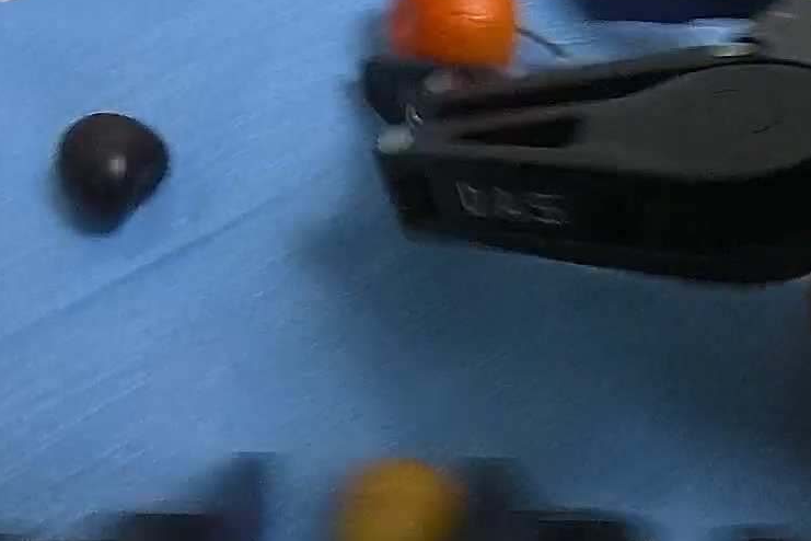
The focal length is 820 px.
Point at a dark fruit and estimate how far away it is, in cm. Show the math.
Pixel: (109, 157)
Opposite edges: (70, 201), (145, 126)
Apparent size = sqrt((145 - 70)**2 + (201 - 126)**2) = 106 px
Actual size ~ 2.4 cm
Depth = focal length * actual size / apparent size = 820 * 2.4 / 106 = 18.6 cm
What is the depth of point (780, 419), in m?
0.174
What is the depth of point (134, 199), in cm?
18.0
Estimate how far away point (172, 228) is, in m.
0.187
